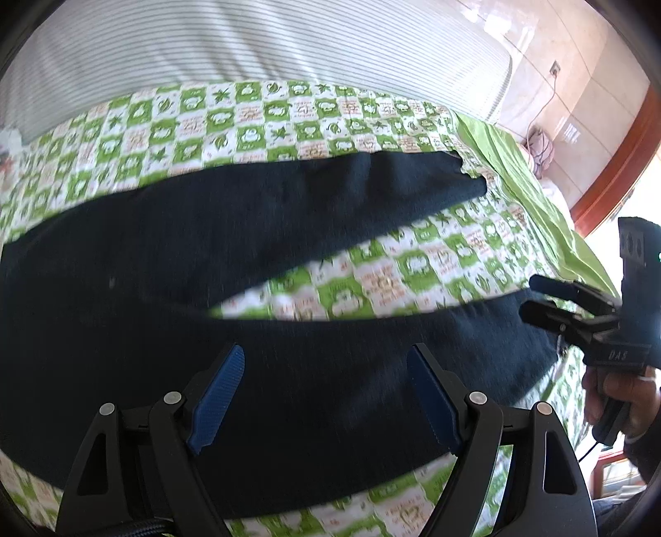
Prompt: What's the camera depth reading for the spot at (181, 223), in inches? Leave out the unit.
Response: 8.4

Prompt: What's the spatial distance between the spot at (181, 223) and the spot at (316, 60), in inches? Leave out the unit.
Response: 14.4

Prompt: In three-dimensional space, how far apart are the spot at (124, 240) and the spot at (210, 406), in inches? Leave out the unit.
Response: 8.3

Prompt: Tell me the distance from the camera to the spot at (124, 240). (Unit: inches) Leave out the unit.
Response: 7.5

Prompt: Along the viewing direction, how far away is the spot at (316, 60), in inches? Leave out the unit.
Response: 12.7

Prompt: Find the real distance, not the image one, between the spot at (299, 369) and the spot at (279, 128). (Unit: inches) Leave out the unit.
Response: 12.0

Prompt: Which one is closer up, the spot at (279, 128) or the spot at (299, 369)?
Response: spot at (299, 369)

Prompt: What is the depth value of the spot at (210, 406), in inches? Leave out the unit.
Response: 2.8

